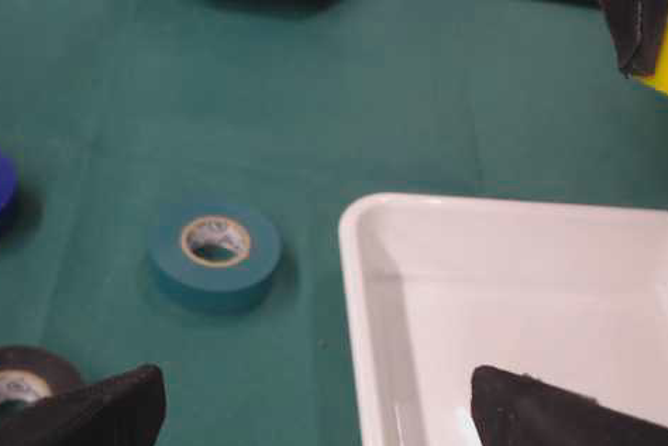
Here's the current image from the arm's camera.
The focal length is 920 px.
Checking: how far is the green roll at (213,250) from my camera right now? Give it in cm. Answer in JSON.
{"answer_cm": 48.9}
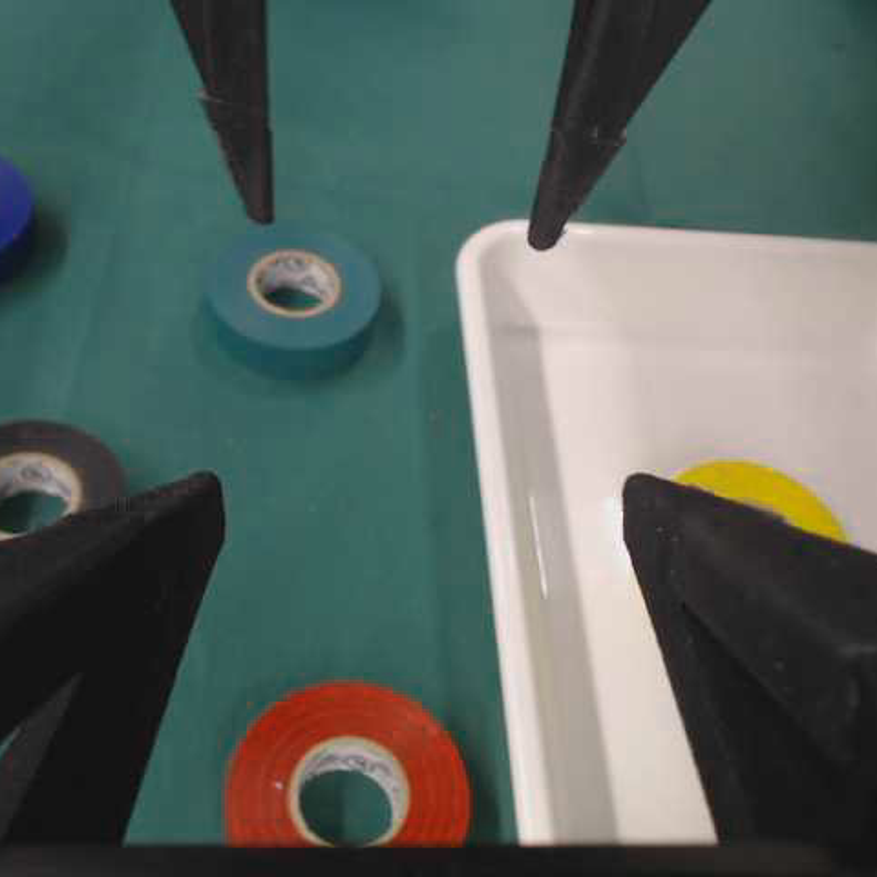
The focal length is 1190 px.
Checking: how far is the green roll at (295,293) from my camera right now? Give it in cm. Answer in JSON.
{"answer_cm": 48.6}
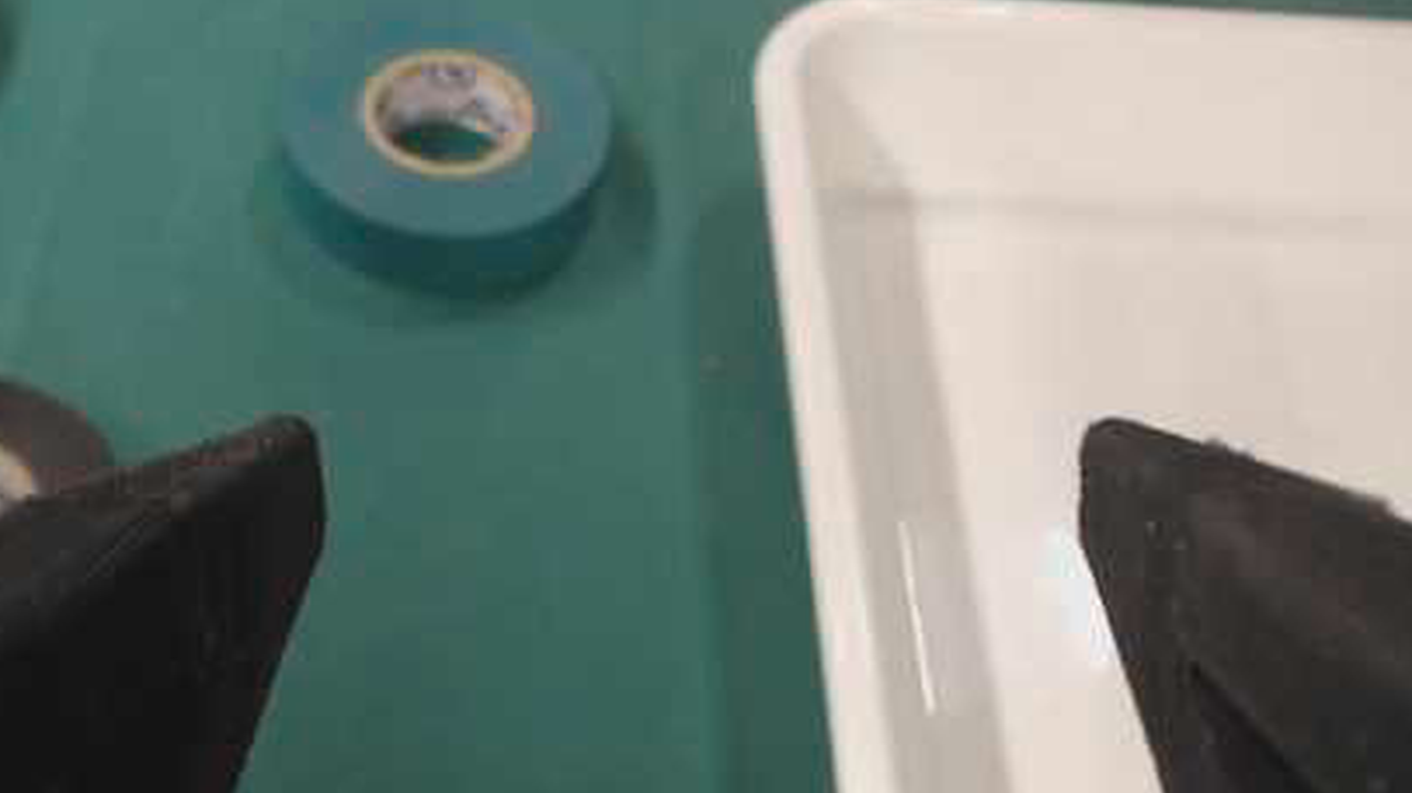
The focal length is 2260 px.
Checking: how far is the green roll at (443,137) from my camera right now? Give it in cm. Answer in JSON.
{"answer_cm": 48.6}
